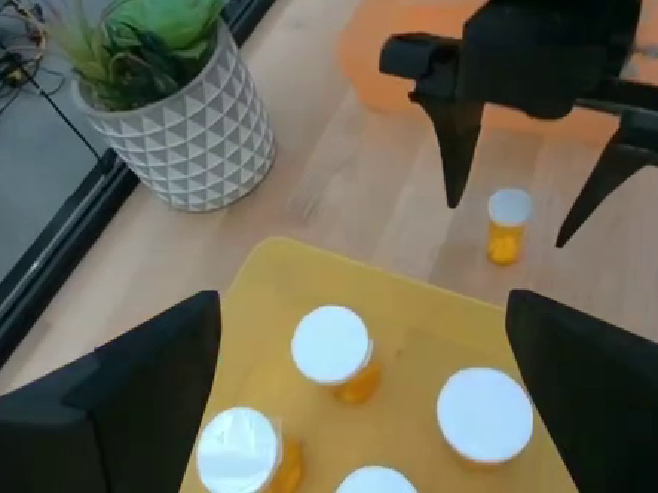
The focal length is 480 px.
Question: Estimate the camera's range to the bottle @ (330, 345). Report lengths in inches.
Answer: 10.5 inches.

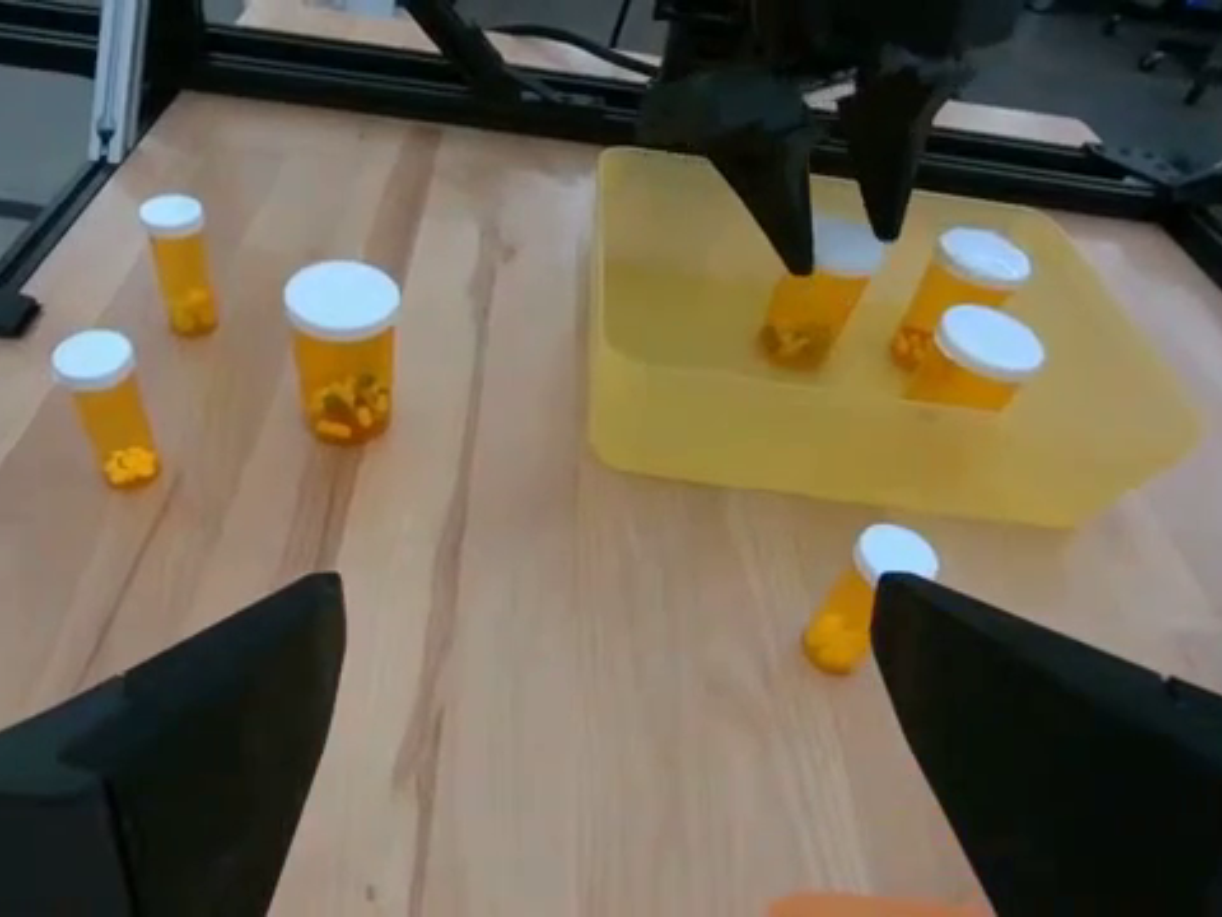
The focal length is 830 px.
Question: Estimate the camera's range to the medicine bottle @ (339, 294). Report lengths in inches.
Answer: 12.7 inches.

